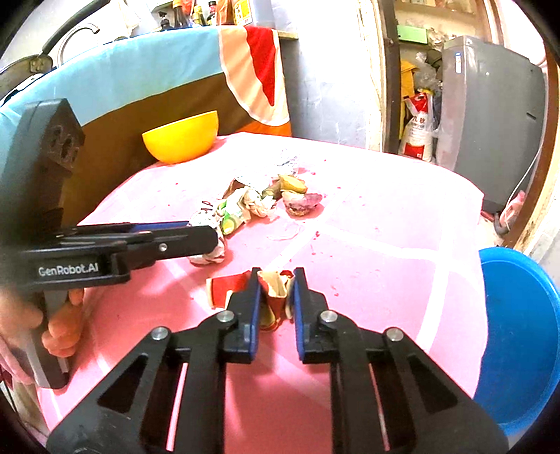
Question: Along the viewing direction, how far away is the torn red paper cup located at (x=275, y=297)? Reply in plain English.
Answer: 4.0 in, roughly.

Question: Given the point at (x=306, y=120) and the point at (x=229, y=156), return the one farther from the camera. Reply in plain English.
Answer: I'd go with the point at (x=306, y=120).

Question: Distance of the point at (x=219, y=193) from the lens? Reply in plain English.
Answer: Roughly 9.3 in from the viewpoint.

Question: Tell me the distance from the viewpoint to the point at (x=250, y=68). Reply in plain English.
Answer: Its depth is about 15.8 in.

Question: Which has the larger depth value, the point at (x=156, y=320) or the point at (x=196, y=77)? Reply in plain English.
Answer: My answer is the point at (x=196, y=77).

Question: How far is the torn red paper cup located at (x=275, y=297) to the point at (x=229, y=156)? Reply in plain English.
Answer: About 9.6 in.

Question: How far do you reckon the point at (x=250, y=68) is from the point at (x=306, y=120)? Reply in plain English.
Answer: I get 12.2 in.

